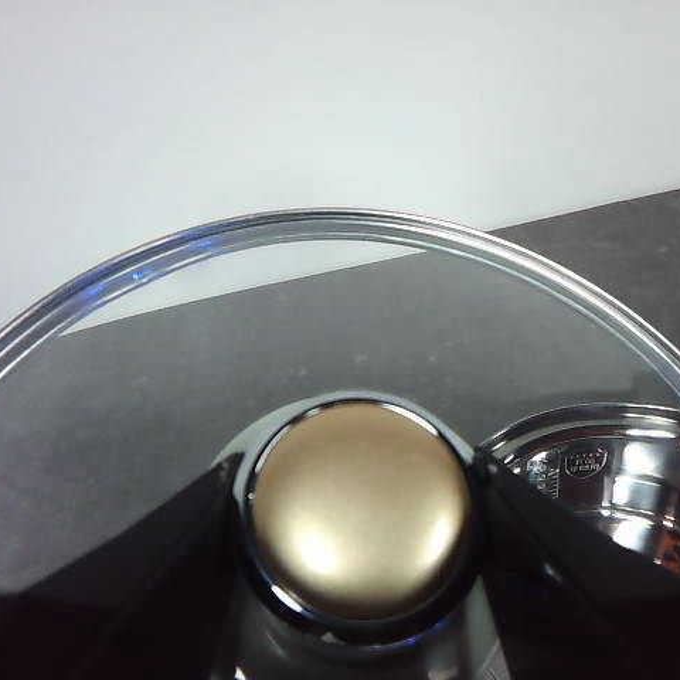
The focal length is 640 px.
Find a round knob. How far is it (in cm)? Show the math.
Pixel: (361, 496)
Edge pixels: (251, 510), (469, 510)
Apparent size = 469 - 251 = 218 px
Actual size ~ 3.5 cm
Distance = focal length * actual size / apparent size = 640 * 3.5 / 218 = 10.3 cm
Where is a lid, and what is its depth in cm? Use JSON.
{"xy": [298, 442], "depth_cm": 10.7}
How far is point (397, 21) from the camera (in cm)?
69.2
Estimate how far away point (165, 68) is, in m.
0.684
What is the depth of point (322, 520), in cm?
9.9
